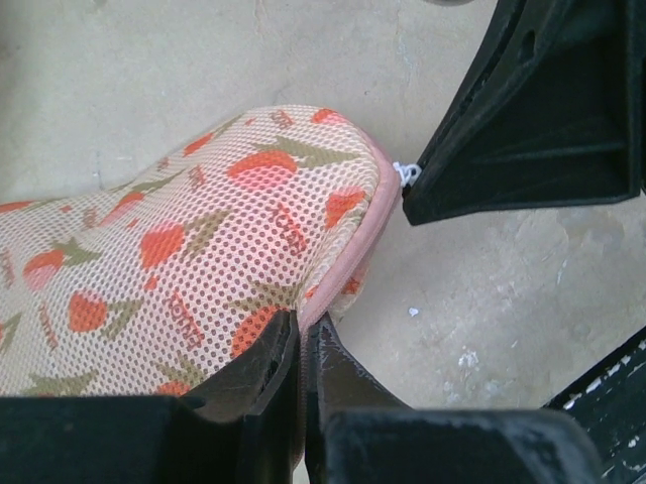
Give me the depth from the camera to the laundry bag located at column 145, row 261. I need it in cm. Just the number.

17.3

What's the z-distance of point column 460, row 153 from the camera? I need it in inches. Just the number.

6.0

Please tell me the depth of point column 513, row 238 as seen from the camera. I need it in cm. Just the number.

27.2

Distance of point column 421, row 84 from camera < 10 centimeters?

nope

